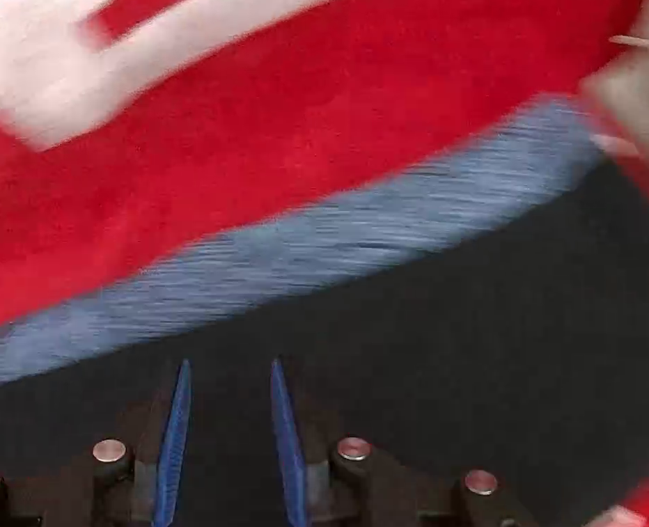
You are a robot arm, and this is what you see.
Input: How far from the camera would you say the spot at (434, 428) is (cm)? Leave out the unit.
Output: 15.3
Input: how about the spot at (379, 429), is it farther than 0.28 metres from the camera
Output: Nope
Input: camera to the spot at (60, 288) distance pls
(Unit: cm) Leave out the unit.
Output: 18.9
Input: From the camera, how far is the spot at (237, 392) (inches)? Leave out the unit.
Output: 6.6
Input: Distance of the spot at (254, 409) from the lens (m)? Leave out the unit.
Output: 0.165
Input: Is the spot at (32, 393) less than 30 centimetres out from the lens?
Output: Yep
